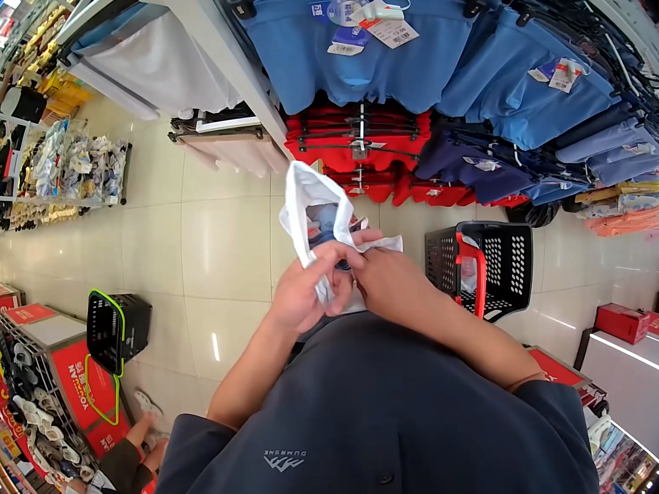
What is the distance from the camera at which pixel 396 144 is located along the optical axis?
59.6cm

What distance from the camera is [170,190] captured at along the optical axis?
1.437 meters

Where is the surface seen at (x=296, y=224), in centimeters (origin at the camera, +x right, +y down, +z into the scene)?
(-3.9, -2.7, 31.2)

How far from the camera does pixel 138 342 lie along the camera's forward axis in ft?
4.347

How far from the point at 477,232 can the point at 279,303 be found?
1343 millimetres

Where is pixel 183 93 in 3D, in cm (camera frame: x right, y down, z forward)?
(-27.8, -29.8, 38.6)

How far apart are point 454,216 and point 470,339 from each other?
1169 mm

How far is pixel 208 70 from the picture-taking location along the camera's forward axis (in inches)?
12.92

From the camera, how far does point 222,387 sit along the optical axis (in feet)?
1.056

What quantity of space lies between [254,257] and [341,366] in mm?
1227

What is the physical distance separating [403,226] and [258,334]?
117.0 centimetres

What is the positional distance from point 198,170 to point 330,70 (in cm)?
137.7

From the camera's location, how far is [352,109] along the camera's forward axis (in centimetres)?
53.0

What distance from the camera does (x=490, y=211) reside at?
1.329m

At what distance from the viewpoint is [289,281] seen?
0.971 feet

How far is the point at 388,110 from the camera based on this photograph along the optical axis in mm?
559

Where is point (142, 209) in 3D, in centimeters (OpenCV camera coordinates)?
(-127.0, -25.7, 145.1)
